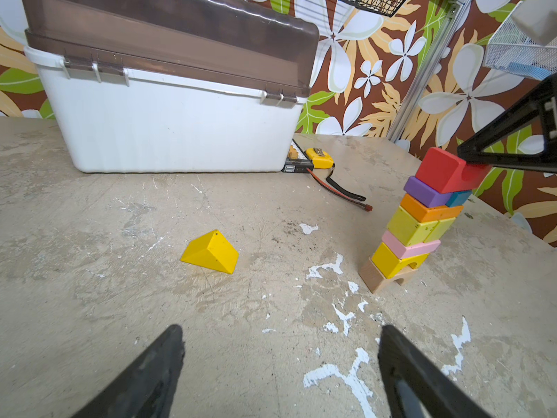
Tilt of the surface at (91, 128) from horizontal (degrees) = 88°
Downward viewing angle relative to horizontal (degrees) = 36°
